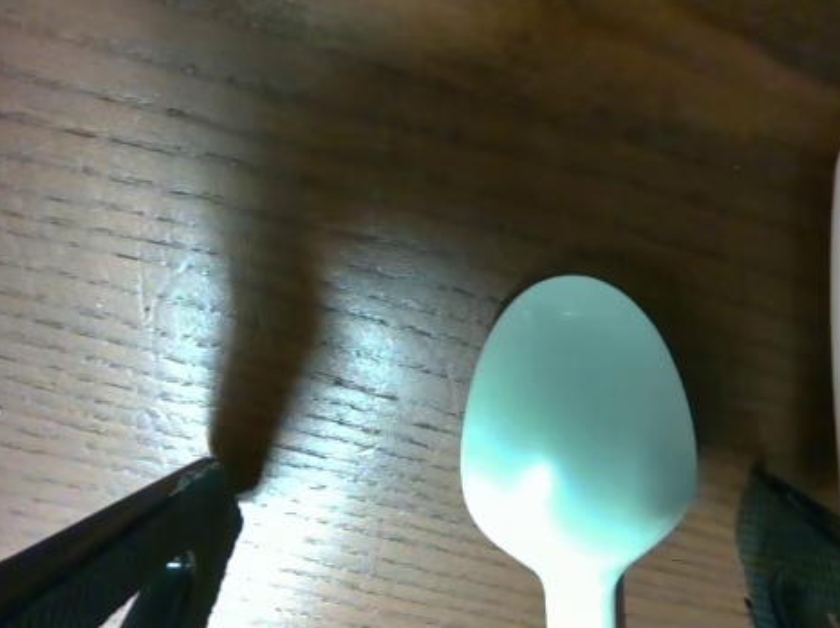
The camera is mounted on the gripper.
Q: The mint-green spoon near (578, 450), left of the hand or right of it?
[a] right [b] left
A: [a] right
